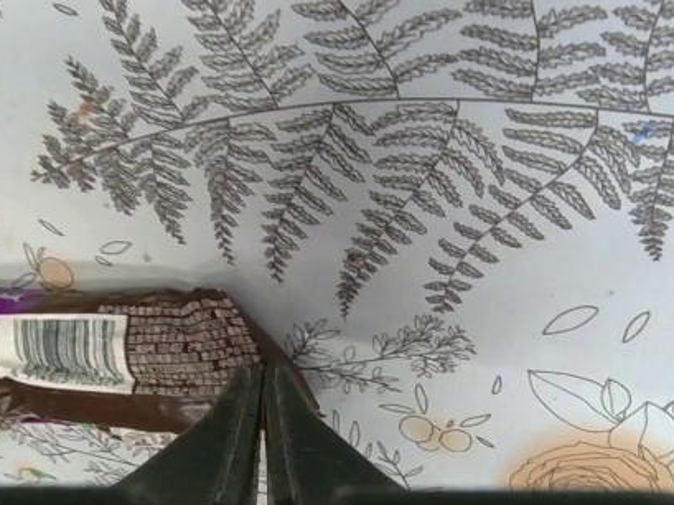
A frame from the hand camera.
- depth of the spot at pixel (552, 464) (centimetres): 17
- proximity winner the spot at pixel (76, 373) vs the spot at pixel (587, 151): spot at pixel (587, 151)
- direct distance the spot at pixel (76, 373)–the spot at pixel (587, 151) (centimetres): 13
- Euclidean distance the spot at pixel (228, 151) to the spot at pixel (351, 254) (centimetres): 4
- straight-line distance the spot at pixel (124, 142) to the spot at pixel (635, 187) (centimetres): 11
